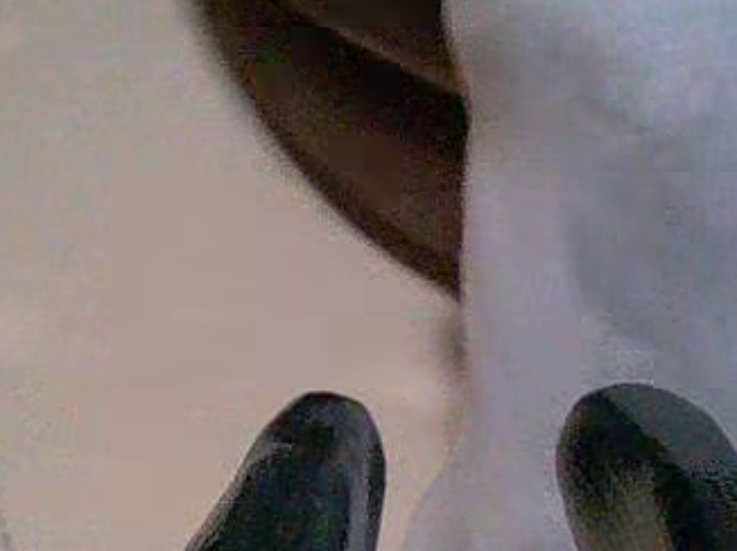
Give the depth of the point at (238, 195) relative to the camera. Approximately 60.6 cm.
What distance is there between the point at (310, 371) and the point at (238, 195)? Roughly 13.8 cm.
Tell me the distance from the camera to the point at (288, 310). It's about 55.9 cm away.
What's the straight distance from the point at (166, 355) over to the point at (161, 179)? ~13.0 cm
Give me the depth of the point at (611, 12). About 14.4 cm.
